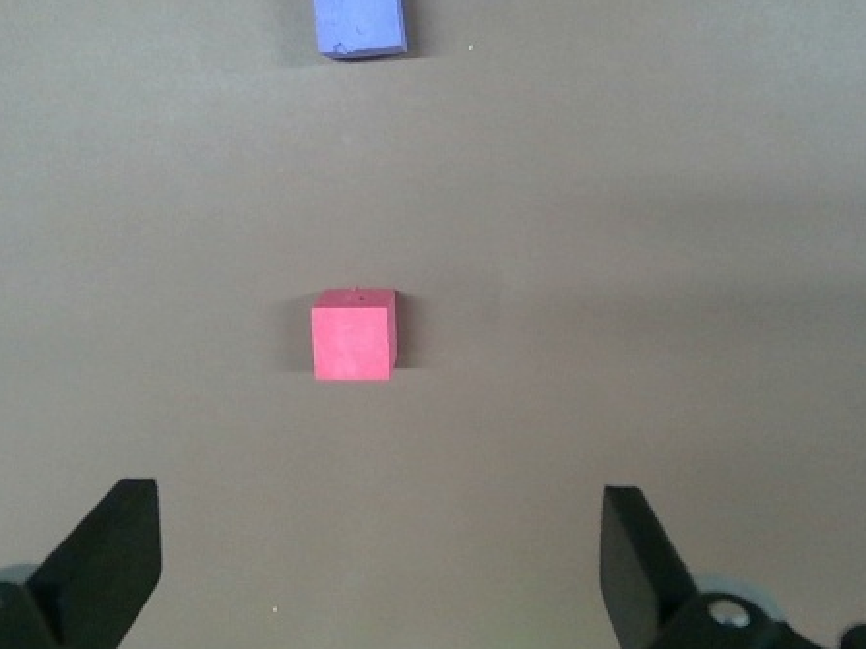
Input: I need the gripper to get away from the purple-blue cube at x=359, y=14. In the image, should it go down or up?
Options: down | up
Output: down
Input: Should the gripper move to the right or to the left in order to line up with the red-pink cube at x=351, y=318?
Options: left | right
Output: left
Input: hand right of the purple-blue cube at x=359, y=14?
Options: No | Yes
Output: Yes
